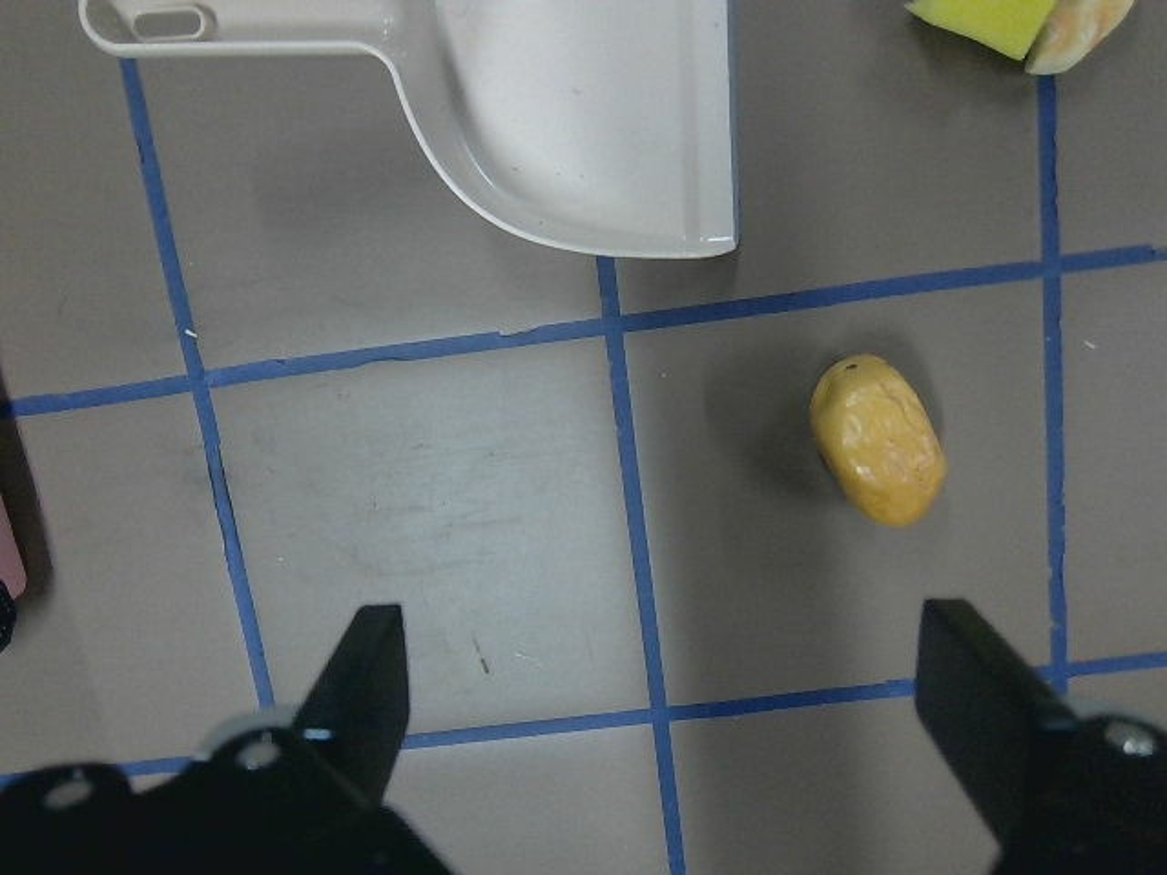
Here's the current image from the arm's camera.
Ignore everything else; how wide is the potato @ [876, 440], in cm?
5.6 cm
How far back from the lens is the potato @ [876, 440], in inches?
17.0 in
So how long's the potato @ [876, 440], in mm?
89 mm
